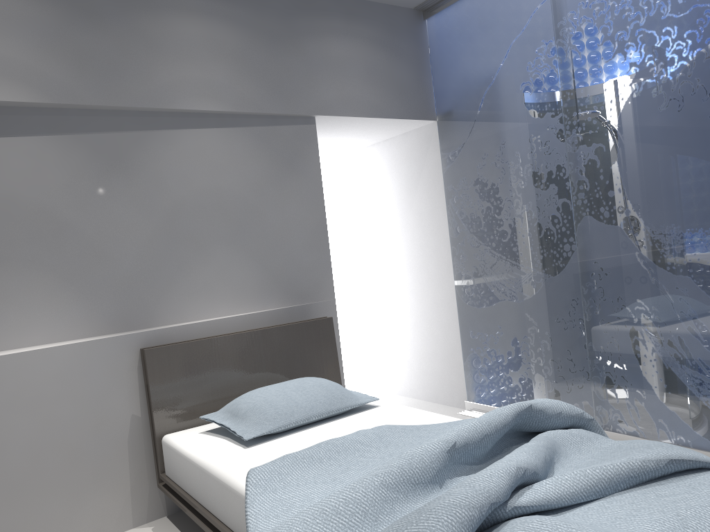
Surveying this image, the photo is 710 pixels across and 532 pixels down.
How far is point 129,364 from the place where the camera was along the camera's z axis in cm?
289

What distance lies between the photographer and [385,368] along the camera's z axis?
16.4 ft

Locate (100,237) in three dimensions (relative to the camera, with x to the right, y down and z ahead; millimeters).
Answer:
(-1234, -140, 2986)

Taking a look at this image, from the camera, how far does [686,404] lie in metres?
2.89

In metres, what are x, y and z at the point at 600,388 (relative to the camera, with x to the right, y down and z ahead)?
(1.31, 0.66, 3.28)

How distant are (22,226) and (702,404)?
322cm

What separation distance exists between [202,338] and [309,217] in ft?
3.22

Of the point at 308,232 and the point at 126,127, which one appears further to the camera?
the point at 308,232

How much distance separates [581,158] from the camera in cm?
323

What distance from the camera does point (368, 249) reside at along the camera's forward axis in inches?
199

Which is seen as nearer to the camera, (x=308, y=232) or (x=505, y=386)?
(x=308, y=232)

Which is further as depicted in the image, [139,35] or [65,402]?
[139,35]

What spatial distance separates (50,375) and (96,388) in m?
0.21

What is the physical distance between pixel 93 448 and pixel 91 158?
4.47 feet

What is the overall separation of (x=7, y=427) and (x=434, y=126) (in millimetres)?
3067

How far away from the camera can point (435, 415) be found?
265 centimetres

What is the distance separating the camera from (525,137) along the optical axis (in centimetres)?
356

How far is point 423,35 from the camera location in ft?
13.7

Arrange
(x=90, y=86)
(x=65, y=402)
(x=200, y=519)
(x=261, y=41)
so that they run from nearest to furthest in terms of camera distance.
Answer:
(x=200, y=519) → (x=65, y=402) → (x=90, y=86) → (x=261, y=41)

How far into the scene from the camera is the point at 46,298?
2.85 meters

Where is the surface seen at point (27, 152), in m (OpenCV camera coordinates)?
(-1.51, -0.52, 2.83)

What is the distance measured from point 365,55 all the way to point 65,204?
2010 millimetres

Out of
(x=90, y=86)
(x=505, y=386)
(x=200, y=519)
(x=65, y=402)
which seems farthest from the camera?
(x=505, y=386)
